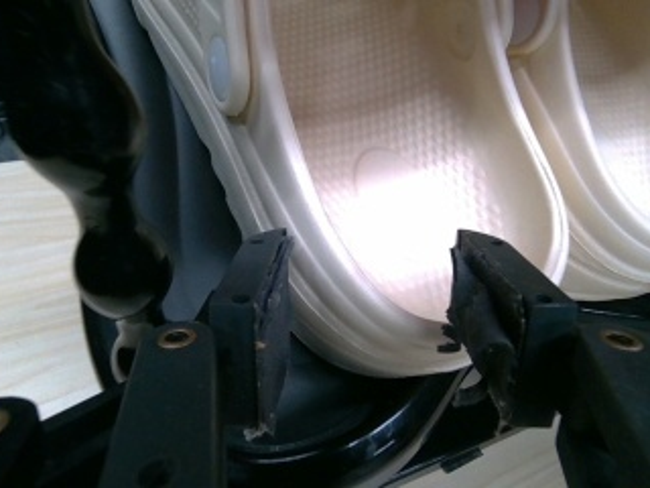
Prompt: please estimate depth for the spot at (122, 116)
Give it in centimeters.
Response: about 5.8 centimeters

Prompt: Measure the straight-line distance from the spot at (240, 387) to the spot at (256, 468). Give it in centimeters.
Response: about 4.8 centimeters

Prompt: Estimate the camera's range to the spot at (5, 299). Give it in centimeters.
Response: about 28.1 centimeters

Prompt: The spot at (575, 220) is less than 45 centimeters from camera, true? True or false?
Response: true

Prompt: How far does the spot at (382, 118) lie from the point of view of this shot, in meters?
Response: about 0.186 meters

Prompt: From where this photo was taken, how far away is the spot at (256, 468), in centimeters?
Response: about 11.1 centimeters

